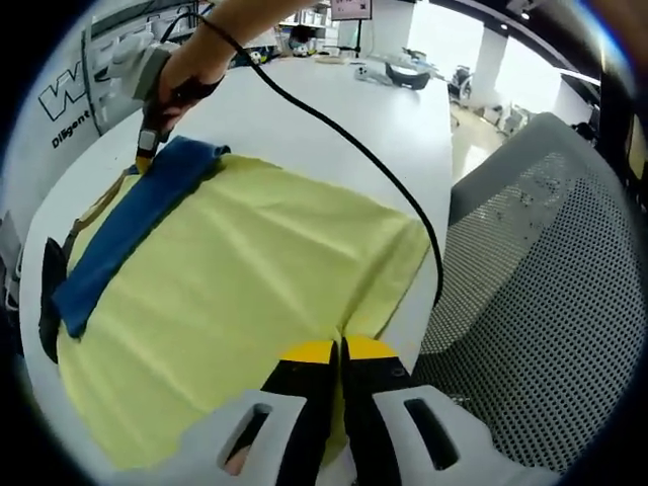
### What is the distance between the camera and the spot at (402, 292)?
14.0 centimeters

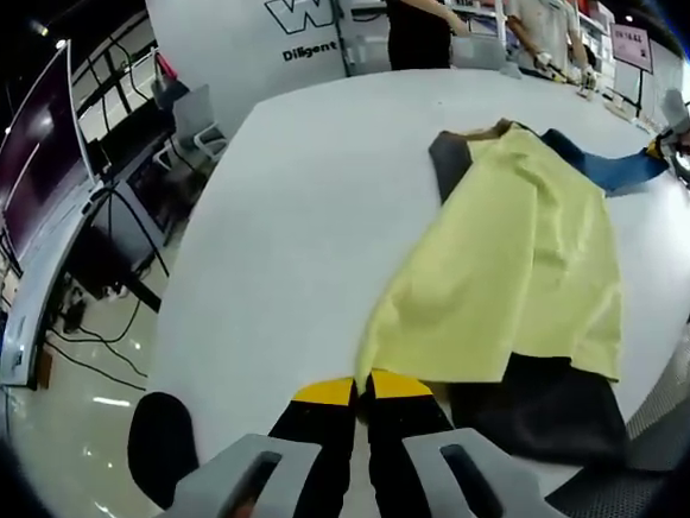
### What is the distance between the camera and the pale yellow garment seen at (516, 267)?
15.2 centimeters

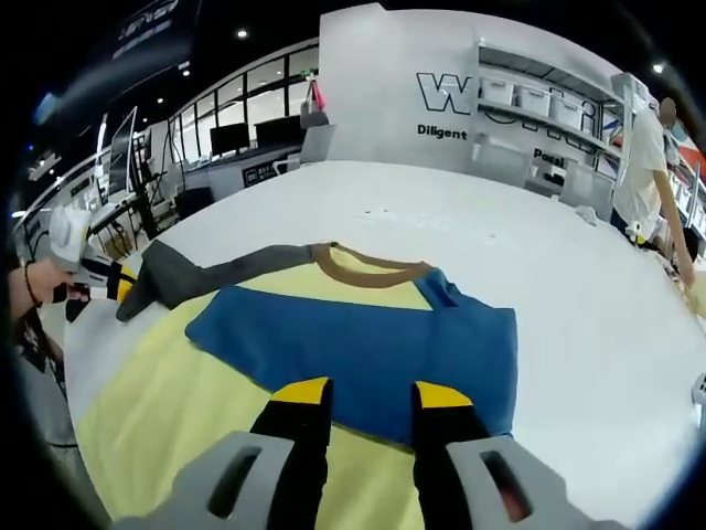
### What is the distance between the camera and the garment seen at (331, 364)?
16.6 centimeters

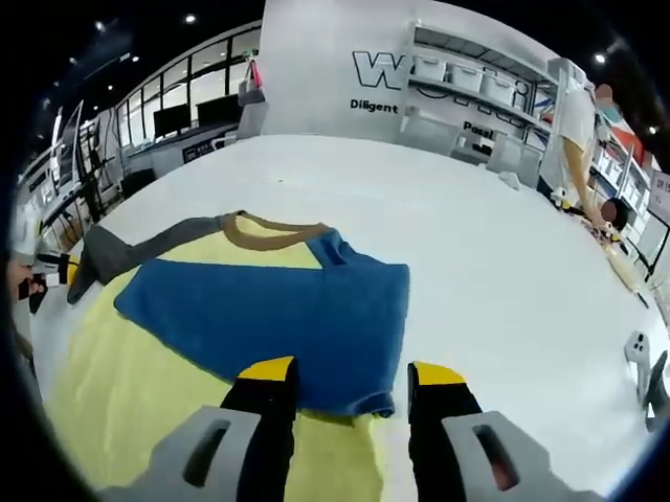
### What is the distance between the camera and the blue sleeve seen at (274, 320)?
16.3 centimeters

